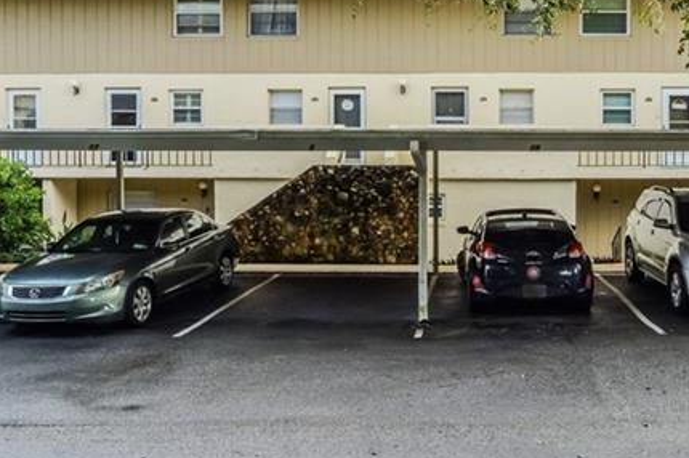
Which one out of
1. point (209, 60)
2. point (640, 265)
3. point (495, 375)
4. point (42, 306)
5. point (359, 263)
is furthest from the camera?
point (209, 60)

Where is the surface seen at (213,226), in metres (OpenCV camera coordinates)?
(-2.05, -0.11, 12.76)

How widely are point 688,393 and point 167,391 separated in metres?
4.87

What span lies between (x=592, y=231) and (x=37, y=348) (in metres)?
13.2

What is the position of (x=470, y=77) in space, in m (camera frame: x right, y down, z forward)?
(3.07, -3.67, 17.37)

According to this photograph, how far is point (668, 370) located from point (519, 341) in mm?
1848

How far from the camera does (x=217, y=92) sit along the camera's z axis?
18.7 meters

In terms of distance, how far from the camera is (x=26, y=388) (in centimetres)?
794

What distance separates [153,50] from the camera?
745 inches

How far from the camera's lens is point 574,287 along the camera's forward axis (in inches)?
388

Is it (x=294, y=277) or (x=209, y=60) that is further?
(x=209, y=60)

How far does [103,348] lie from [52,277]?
1.33 m

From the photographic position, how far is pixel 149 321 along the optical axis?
1067 centimetres

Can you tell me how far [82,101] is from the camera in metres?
19.3

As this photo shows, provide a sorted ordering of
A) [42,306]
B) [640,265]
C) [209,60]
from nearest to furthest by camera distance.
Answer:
[42,306]
[640,265]
[209,60]

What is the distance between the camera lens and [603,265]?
1452cm

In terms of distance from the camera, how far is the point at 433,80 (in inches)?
690

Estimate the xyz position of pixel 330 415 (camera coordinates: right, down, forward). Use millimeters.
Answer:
(-63, 1543, 6630)

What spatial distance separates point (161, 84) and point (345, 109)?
461 centimetres

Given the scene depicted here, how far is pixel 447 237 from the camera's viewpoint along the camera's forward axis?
59.9ft

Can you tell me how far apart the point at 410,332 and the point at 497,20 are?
9.60 meters

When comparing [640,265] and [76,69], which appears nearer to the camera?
[640,265]

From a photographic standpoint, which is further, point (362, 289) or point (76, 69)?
point (76, 69)
